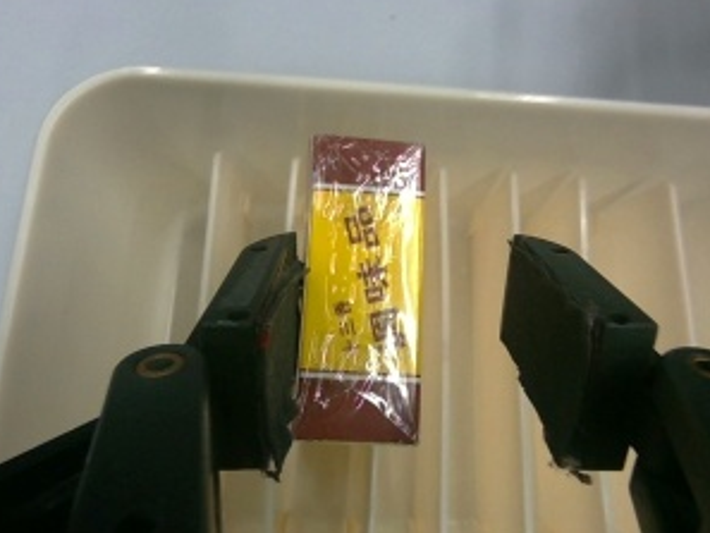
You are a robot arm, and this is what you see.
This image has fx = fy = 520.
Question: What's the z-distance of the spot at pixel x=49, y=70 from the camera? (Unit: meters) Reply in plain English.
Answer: Seen from the camera, the spot at pixel x=49, y=70 lies at a depth of 0.250 m.

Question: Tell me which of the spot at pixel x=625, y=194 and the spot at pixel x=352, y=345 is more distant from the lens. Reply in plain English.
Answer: Comparing how far the spot at pixel x=625, y=194 and the spot at pixel x=352, y=345 are from the camera, the farther is the spot at pixel x=625, y=194.

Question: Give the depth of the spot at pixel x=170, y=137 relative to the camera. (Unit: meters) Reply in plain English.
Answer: The distance from the camera to the spot at pixel x=170, y=137 is 0.173 m.

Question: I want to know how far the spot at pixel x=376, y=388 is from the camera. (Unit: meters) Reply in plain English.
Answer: Judging by eye, the spot at pixel x=376, y=388 is 0.098 m from the camera.

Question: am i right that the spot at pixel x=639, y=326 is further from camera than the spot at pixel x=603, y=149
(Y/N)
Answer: N

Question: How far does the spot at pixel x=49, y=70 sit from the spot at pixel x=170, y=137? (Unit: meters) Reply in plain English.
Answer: The distance separating the spot at pixel x=170, y=137 and the spot at pixel x=49, y=70 is roughly 0.128 m.

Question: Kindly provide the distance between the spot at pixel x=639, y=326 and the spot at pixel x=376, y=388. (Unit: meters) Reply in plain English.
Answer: The direct distance between the spot at pixel x=639, y=326 and the spot at pixel x=376, y=388 works out to 0.047 m.

